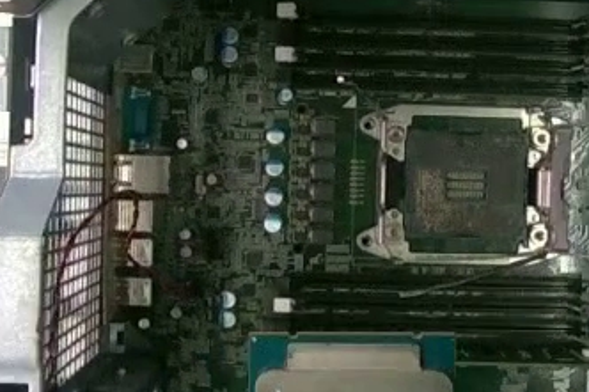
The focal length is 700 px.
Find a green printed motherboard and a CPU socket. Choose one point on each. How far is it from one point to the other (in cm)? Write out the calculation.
Green printed motherboard: at (515, 178), depth ≈ 33.8 cm
CPU socket: at (467, 178), depth ≈ 33.9 cm
Offset in the image plane ≈ 2.3 cm
Depth offset = 33.9 - 33.8 = 0.1 cm
Distance = sqrt(offset in the image plane^2 + depth offset^2) = sqrt(2.3^2 + 0.1^2) = 2.3 cm
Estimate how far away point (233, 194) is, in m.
0.339
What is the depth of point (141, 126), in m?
0.328
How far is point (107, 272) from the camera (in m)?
0.308
